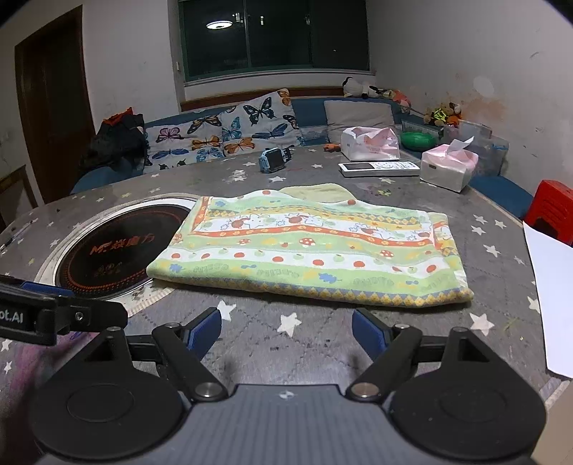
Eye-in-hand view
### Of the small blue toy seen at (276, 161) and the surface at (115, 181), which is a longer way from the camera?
The surface at (115, 181).

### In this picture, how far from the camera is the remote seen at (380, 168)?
45.4 centimetres.

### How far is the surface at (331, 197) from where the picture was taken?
35.8 centimetres.

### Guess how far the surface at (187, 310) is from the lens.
22.5 centimetres.

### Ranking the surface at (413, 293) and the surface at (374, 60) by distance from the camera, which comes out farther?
The surface at (374, 60).

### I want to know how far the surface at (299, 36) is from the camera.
223.1 centimetres.

